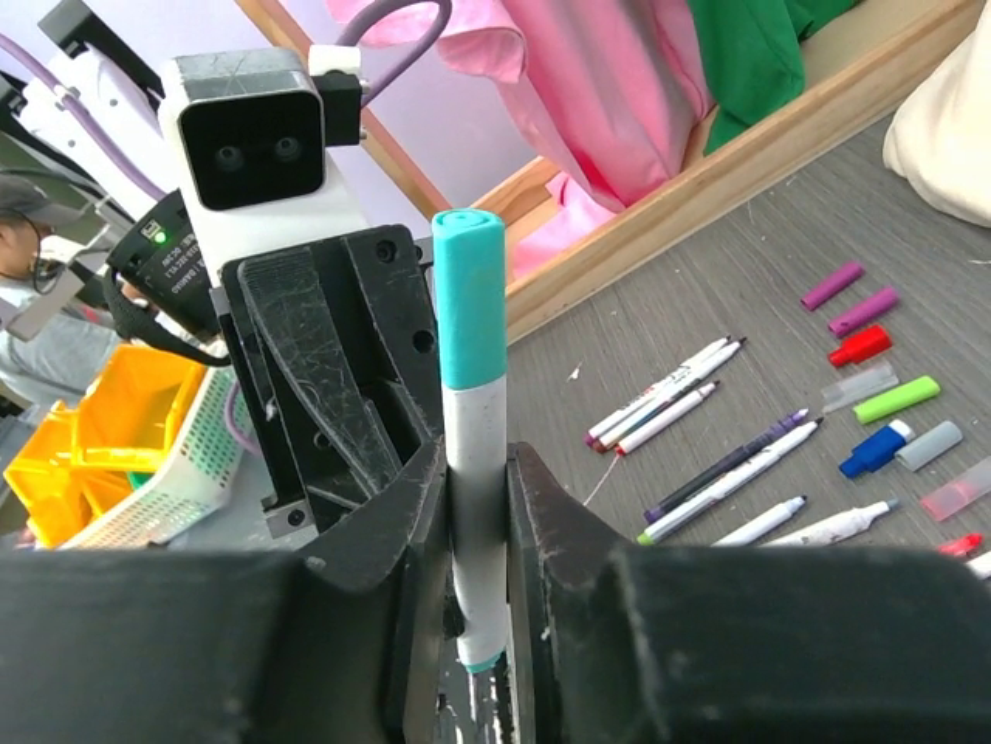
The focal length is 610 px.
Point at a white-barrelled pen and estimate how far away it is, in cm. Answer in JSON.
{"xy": [469, 236], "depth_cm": 10.0}
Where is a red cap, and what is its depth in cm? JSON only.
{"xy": [872, 340], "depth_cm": 36.6}
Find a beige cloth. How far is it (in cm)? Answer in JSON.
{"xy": [937, 143], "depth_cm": 40.1}
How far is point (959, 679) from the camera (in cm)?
3.0
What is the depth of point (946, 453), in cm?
31.4
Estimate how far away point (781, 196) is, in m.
0.510
